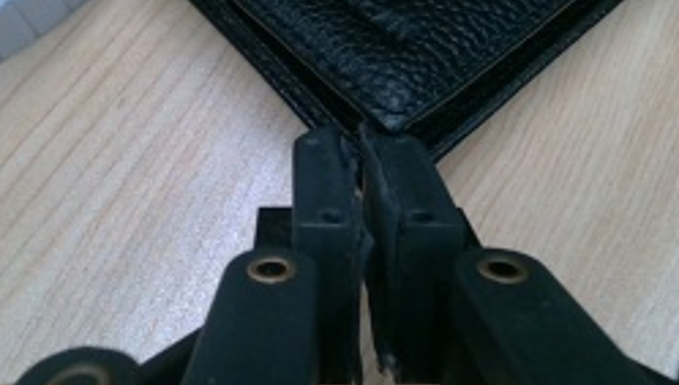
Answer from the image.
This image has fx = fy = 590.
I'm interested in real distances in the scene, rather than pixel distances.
How far is the spot at (347, 1) to the spot at (325, 249)? No need to be exact. Use a full sentence.
The 3D distance between the spot at (347, 1) and the spot at (325, 249) comes to 0.06 meters.
From where this photo was taken, how far away is the spot at (325, 249)? No need to be exact. Use a full sentence.
The camera depth at the spot at (325, 249) is 0.08 meters.
The spot at (519, 121) to the spot at (606, 271), how far? No need to be exact. Use a full sentence.
The spot at (606, 271) lies at a distance from the spot at (519, 121) of about 0.04 meters.
I want to know how far the spot at (606, 271) is from the camera. No need to be exact. Use a full sentence.
Measured from the camera, the spot at (606, 271) is 0.13 meters away.
hey which is further back, the spot at (113, 1) or the spot at (347, 1)
Use a full sentence.
Between the spot at (347, 1) and the spot at (113, 1), the one that lies farther from the camera is the spot at (113, 1).
